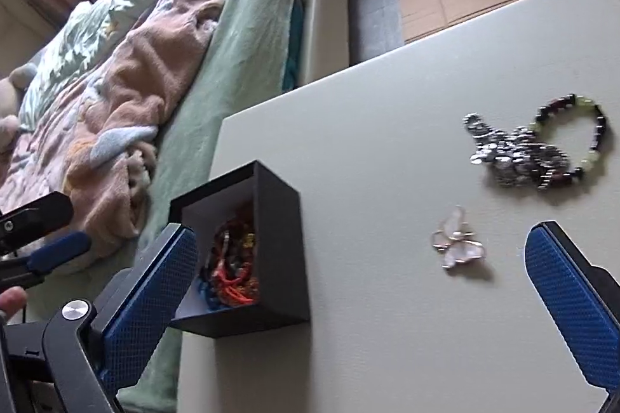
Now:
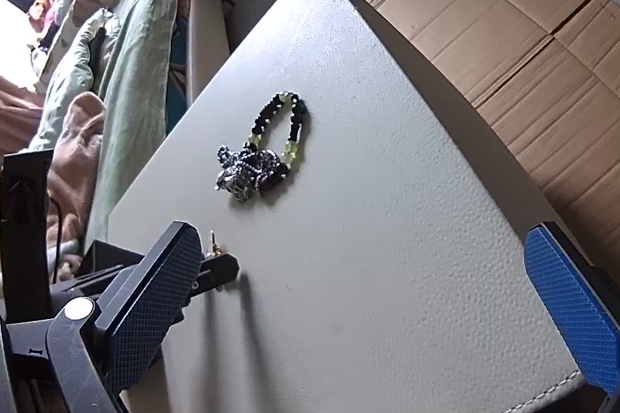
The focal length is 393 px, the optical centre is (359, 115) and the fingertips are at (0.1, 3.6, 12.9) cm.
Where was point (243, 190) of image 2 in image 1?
[518, 177]
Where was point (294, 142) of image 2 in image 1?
[597, 153]
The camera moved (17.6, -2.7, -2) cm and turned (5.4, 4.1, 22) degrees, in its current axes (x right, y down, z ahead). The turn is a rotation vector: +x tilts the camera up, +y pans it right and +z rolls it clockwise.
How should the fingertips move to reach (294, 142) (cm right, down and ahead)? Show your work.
In image 1: (597, 153)
Lens distortion: too large to triangulate
Depth: about 24.1 cm
Right of the camera = (x - centre x) * depth / focal length = (294 - 359) * 24.1 / 393 = -4.0 cm
Down from the camera = (y - centre y) * depth / focal length = (142 - 115) * 24.1 / 393 = 1.7 cm
Offset = (right, down, depth) - fingertips = (-4.0, 1.7, 24.1) - (0.1, 3.6, 12.9) = (-4.1, -1.9, 11.2) cm
Between the fingers? no
